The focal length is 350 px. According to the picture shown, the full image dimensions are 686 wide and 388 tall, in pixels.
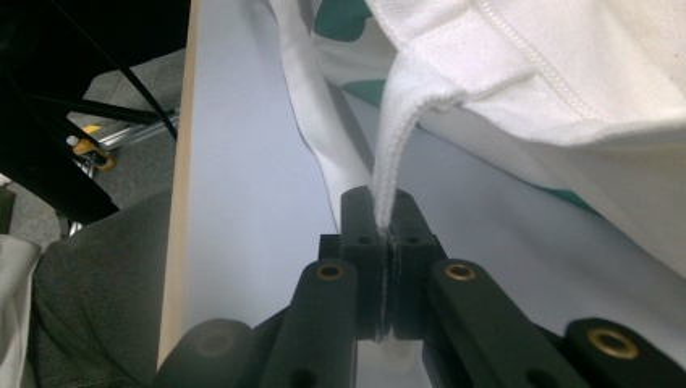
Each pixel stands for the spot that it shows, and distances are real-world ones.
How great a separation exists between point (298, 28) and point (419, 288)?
211mm

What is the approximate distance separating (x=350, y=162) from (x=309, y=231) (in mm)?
40

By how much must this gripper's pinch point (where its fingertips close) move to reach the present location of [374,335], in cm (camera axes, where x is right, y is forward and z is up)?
(-0.1, -3.0, -2.7)

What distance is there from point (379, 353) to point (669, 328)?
0.093 m

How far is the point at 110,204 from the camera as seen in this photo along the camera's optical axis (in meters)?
0.478

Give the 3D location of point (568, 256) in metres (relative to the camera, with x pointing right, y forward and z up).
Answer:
(0.085, 0.131, -0.024)

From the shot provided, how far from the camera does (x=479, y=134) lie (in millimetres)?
155

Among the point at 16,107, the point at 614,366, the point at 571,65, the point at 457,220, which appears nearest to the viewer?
the point at 614,366

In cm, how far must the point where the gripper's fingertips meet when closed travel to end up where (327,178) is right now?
6.8

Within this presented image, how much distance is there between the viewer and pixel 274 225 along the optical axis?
0.174 metres

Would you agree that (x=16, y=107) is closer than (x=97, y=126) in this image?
Yes

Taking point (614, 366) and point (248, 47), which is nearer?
point (614, 366)

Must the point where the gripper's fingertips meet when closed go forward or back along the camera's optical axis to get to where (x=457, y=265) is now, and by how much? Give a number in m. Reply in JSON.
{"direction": "back", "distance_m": 0.040}

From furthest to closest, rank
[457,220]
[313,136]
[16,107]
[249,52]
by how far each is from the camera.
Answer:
1. [16,107]
2. [249,52]
3. [313,136]
4. [457,220]

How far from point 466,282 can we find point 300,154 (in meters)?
0.140

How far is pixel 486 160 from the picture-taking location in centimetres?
15.8

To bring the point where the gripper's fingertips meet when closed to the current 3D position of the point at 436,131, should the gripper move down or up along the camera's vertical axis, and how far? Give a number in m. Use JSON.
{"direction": "up", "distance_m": 0.036}

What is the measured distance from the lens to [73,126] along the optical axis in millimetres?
1187

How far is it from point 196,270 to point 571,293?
0.533ft

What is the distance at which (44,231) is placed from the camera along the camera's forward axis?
1.145m

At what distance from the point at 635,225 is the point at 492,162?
56 millimetres

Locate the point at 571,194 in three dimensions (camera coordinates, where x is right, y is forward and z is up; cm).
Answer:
(8.9, 13.6, -0.1)

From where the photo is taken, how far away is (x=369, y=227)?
3.39 inches

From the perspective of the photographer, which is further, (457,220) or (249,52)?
(249,52)

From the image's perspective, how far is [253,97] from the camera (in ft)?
0.749

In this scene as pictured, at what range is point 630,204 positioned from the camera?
4.30 inches

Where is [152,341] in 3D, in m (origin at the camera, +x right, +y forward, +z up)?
(-0.145, 0.268, -0.114)
